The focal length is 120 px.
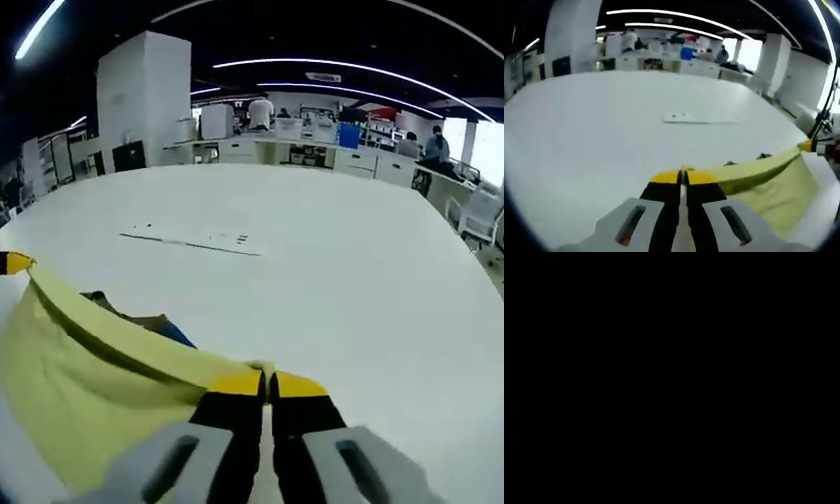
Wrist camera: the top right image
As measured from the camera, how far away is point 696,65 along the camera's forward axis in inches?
76.14

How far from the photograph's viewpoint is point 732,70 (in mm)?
2094

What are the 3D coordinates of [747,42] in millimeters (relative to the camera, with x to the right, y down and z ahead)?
(3459, -3852, 3811)

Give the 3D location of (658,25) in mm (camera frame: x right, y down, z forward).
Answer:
(-801, -5124, 4606)

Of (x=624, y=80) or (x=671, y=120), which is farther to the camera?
(x=624, y=80)

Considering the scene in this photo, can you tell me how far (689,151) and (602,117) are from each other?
0.787 feet

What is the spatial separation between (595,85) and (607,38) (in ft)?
5.763

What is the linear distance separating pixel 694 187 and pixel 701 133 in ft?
0.691

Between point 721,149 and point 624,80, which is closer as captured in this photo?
point 721,149

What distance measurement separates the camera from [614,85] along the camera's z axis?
0.482 metres

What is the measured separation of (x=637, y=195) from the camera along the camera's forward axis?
14.9 cm

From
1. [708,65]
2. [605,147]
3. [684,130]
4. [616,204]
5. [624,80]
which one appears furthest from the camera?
[708,65]

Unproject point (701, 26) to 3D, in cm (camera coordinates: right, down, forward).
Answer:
(139.6, -503.6, 446.7)

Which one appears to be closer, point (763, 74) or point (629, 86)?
point (629, 86)

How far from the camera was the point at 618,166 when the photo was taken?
0.598 ft

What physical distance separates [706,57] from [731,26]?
242.4 centimetres

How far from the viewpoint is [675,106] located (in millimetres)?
379

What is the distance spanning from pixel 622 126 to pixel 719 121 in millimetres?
269

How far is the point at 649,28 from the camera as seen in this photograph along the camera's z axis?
4.739 m

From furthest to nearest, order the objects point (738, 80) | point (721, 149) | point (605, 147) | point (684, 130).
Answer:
point (738, 80), point (684, 130), point (721, 149), point (605, 147)

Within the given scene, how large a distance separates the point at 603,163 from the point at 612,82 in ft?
1.521

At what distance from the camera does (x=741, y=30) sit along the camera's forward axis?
3454mm

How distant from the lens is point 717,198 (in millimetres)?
64
